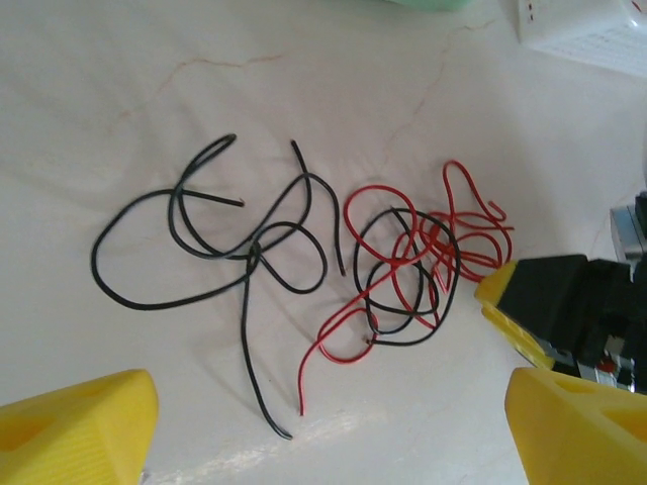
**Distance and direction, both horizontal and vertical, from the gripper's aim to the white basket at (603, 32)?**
0.220 metres to the right and 0.086 metres up

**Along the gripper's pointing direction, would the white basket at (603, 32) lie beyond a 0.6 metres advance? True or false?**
false

